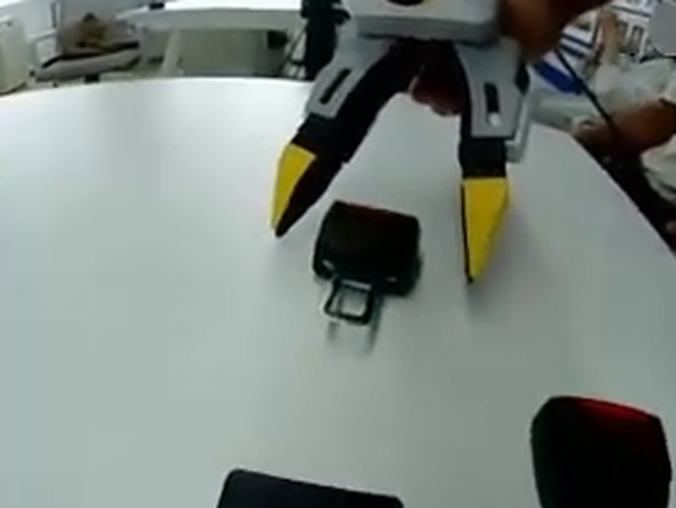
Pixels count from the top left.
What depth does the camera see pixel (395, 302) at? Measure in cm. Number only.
24.9
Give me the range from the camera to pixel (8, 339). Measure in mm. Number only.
200
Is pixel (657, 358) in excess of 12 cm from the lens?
yes
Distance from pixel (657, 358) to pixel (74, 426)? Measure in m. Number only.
0.291
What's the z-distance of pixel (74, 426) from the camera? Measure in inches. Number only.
6.5
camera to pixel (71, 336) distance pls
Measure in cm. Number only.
20.5
